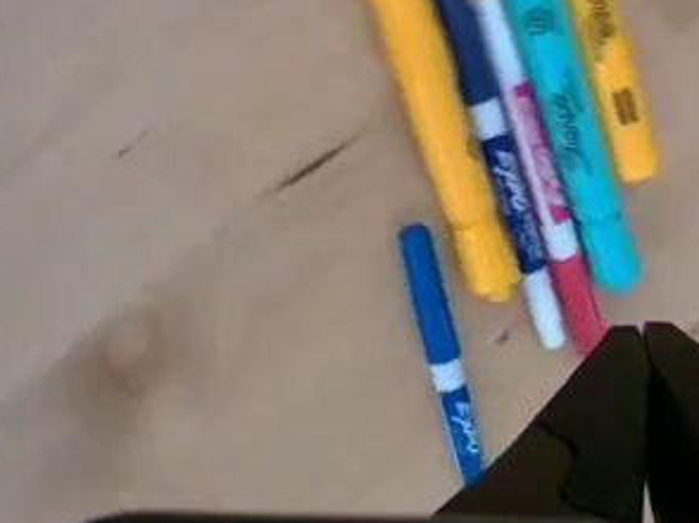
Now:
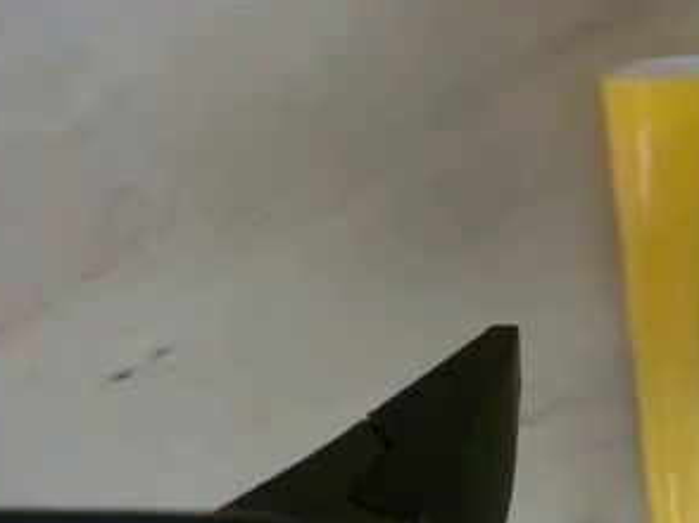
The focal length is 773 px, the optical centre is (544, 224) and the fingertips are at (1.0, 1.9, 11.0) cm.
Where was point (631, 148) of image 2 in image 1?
out of view
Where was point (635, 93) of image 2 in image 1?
out of view
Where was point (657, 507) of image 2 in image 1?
[430, 162]
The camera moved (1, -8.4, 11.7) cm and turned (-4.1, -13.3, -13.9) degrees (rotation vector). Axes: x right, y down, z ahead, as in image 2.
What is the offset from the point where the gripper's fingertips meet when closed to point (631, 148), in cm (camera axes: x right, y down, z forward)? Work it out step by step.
Match in image 1: out of view, so can't triangulate
Depth by eye: about 9.9 cm
Right of the camera = (x - centre x) * depth / focal length = (631 - 544) * 9.9 / 773 = 1.1 cm
Down from the camera = (y - centre y) * depth / focal length = (148 - 224) * 9.9 / 773 = -1.0 cm
From the fingertips = (right, down, depth) - fingertips = (1.1, -1.0, 9.9) - (1.0, 1.9, 11.0) = (0.1, -2.9, -1.1) cm
Between the fingers? no
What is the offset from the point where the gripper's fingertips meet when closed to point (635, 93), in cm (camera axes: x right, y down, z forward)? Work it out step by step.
Match in image 1: out of view, so can't triangulate
Depth by eye: about 9.6 cm
Right of the camera = (x - centre x) * depth / focal length = (635 - 544) * 9.6 / 773 = 1.1 cm
Down from the camera = (y - centre y) * depth / focal length = (93 - 224) * 9.6 / 773 = -1.6 cm
From the fingertips = (right, down, depth) - fingertips = (1.1, -1.6, 9.6) - (1.0, 1.9, 11.0) = (0.1, -3.5, -1.4) cm
Between the fingers? no
